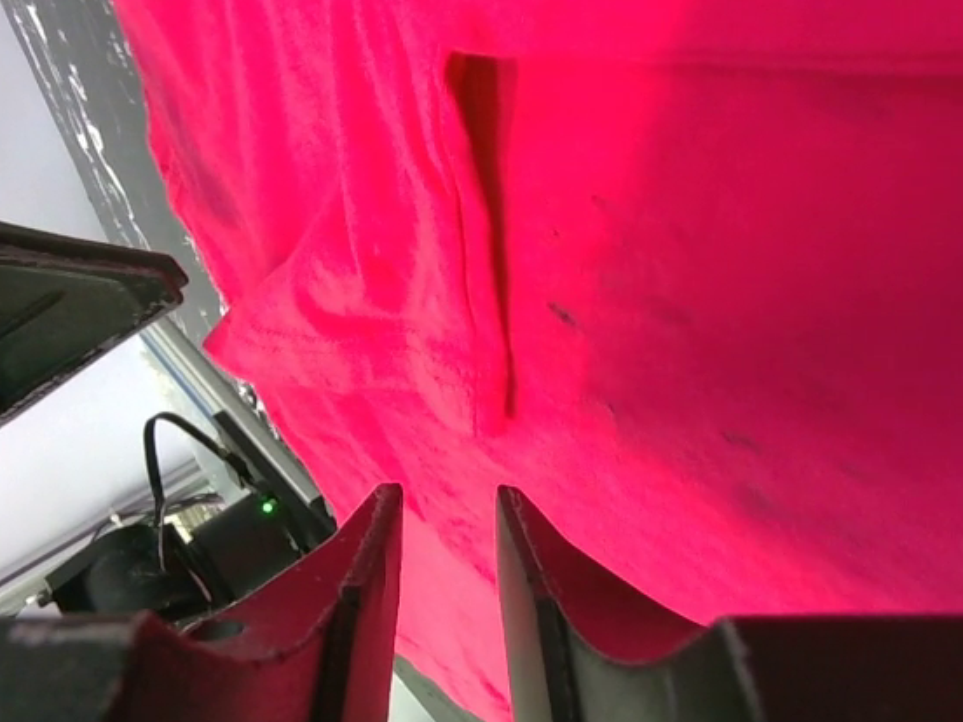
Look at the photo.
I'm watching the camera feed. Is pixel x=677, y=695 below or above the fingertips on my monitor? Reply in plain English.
Pixel x=677, y=695 appears below the fingertips in the photo.

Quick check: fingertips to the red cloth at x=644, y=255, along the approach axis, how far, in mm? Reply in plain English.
The red cloth at x=644, y=255 is 15 millimeters ahead.

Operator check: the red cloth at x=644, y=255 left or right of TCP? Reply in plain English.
Confirmed: right.

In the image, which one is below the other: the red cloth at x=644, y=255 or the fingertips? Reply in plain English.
In the image, the fingertips are below the red cloth at x=644, y=255.

